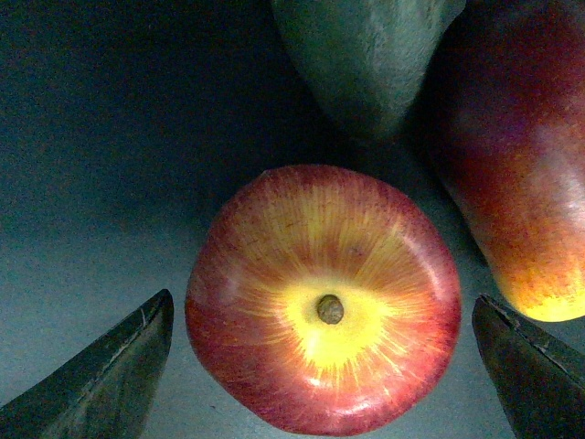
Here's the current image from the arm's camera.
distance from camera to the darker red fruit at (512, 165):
0.11 m
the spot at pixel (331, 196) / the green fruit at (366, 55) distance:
0.05 m
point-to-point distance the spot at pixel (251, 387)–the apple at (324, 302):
0.03 m
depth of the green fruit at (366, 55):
0.10 m
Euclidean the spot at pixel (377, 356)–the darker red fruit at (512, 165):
0.07 m
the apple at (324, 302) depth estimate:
0.09 m
